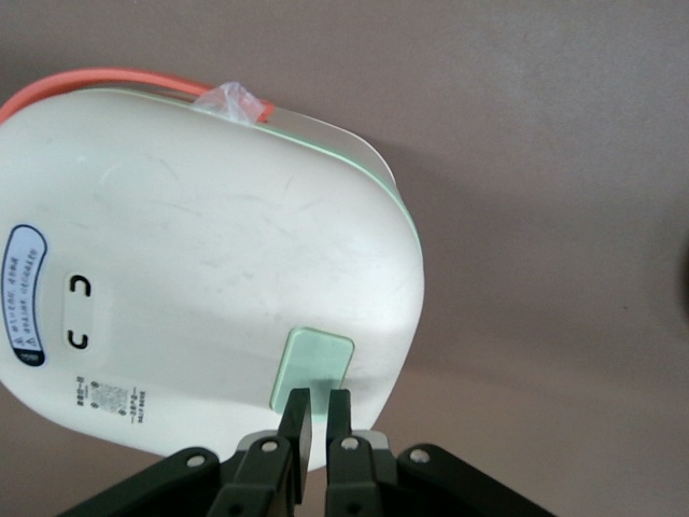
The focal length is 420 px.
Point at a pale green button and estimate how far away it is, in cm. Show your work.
Location: (317, 355)
Edge pixels: (279, 366), (342, 383)
Size in pixels = sqrt((342 - 279)^2 + (383 - 366)^2) = 65 px
Physical size: about 2.6 cm
Depth = focal length * physical size / size in pixels = 420 * 2.6 / 65 = 16.8 cm
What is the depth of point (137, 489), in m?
0.091
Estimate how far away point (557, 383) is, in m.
0.379
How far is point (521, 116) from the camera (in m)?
0.294
